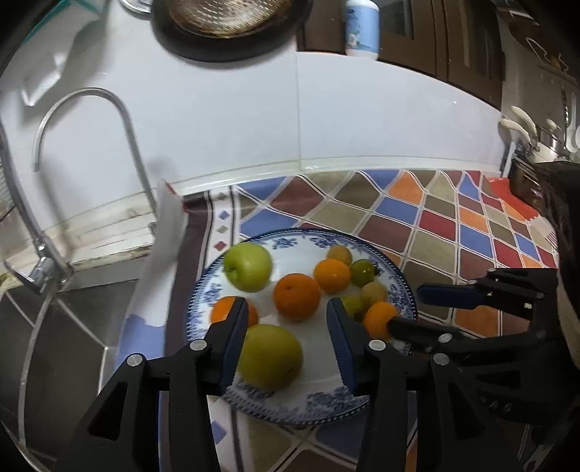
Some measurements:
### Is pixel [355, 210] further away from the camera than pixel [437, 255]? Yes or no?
Yes

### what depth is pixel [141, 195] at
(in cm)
About 31.7 cm

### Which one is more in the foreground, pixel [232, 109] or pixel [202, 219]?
Pixel [232, 109]

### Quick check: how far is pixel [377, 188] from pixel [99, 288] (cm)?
About 50.9 cm

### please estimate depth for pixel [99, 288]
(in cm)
About 25.6 cm

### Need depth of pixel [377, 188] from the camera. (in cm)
About 37.4 cm

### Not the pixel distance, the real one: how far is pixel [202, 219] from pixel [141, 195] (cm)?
About 12.5 cm

